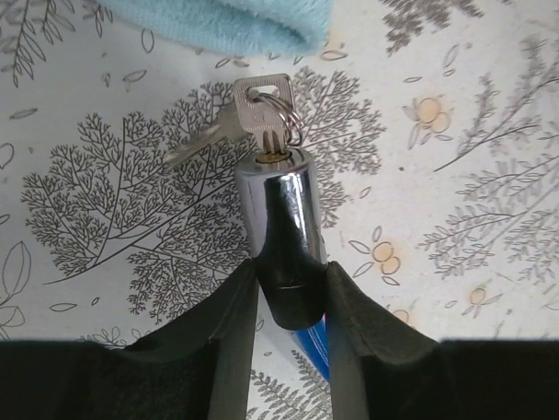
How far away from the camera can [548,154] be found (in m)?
0.17

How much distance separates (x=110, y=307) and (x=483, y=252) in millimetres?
162

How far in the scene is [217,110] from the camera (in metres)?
0.14

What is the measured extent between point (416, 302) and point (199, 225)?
10.4 cm

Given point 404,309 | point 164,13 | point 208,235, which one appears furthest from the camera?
point 404,309

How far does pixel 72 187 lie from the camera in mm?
139

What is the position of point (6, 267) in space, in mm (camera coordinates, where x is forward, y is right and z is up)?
(142, -95, -20)

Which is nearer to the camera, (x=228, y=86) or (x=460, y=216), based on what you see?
(x=228, y=86)

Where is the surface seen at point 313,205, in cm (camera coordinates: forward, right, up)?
(12.8, 1.1, 0.1)

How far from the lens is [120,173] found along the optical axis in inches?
5.53

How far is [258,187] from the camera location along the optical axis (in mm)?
124

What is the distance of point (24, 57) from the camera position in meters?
0.13

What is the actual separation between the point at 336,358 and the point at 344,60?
103 mm

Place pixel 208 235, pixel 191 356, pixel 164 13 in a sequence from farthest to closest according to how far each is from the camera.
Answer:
pixel 208 235, pixel 164 13, pixel 191 356

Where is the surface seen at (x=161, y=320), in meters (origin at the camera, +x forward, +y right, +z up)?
(0.158, -0.047, -0.044)

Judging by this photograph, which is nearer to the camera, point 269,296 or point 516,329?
point 269,296

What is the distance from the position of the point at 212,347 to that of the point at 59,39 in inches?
4.37

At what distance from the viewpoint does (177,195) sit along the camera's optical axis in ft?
0.48

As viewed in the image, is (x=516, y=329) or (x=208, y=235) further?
(x=516, y=329)

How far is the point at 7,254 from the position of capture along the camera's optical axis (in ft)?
0.46

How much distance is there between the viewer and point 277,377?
0.18 m

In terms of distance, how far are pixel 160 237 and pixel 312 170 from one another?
0.06 meters

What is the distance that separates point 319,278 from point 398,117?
72mm
